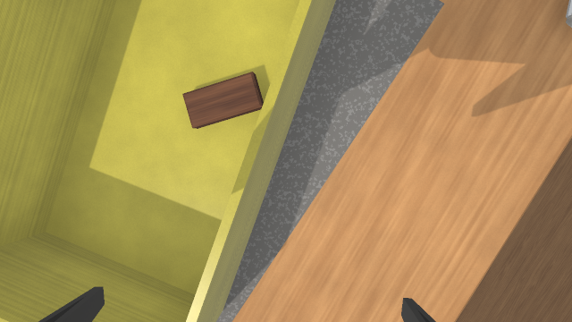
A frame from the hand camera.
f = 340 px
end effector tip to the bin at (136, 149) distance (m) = 0.173
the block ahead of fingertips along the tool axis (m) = 0.126
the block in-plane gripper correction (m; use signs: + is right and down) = (-0.031, -0.060)
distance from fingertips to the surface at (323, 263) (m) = 0.136
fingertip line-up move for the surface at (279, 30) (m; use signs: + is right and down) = (+0.004, -0.105)
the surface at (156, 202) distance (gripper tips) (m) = 0.158
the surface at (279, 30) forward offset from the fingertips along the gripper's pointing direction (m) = 0.143
